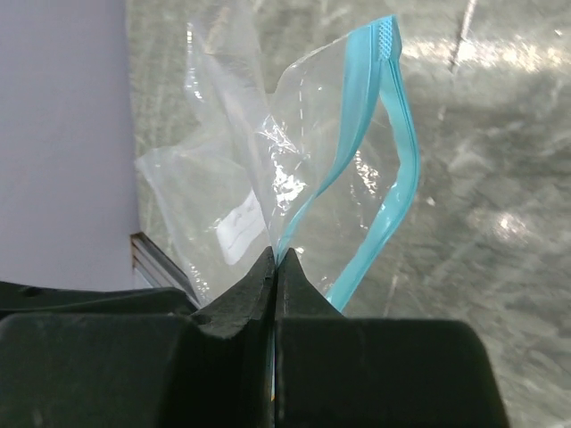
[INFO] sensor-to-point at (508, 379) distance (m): 0.22
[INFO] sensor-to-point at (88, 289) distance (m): 0.67
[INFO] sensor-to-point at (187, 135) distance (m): 0.45
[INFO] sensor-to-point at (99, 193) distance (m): 0.61
